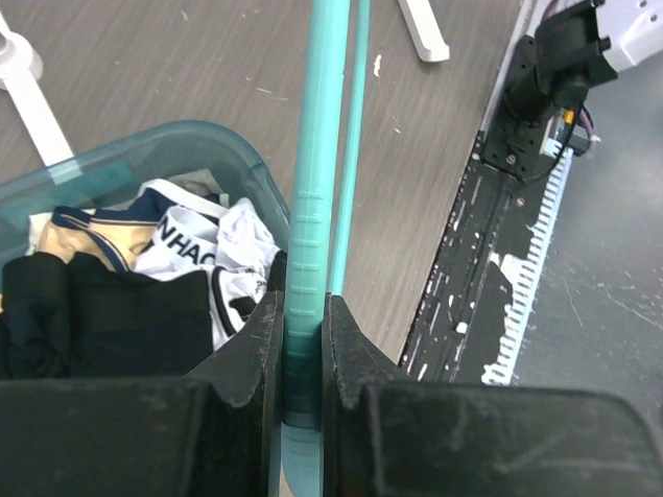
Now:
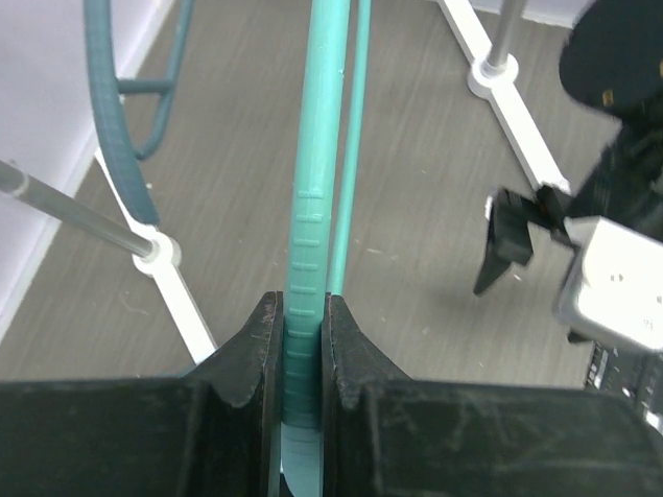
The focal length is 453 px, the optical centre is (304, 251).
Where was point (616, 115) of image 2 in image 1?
moved
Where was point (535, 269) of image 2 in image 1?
[412, 125]
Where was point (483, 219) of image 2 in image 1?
[372, 75]
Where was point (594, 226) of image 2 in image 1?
out of view
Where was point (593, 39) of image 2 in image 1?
moved
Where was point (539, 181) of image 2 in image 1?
[424, 44]
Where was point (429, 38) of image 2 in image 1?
out of view
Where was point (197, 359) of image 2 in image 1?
[57, 177]
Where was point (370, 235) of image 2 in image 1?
[261, 75]
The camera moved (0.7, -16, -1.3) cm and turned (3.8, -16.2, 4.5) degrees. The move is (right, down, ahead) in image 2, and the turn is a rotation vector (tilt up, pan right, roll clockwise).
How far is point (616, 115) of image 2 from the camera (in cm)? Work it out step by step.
In image 1: it moved, so can't triangulate
Depth by eye ~ 19.8 cm
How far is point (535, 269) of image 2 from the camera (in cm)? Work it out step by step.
In image 1: (412, 125)
Lens distortion: small
Without the rotation = (412, 125) rotated by (-3.8, 16.2, -4.5) degrees = (547, 130)
Parallax in y = 130 - 269 = -139 px
Pixels from centre = 130 - 251 = -121 px
Depth = (focal length * move down - pixels from centre * move ahead) / parallax = (453 * (-16) - (-121) * (-1.3)) / (-139) = (-7248 - 157.3) / (-139) = -7405.3 / (-139) = 53.3 cm
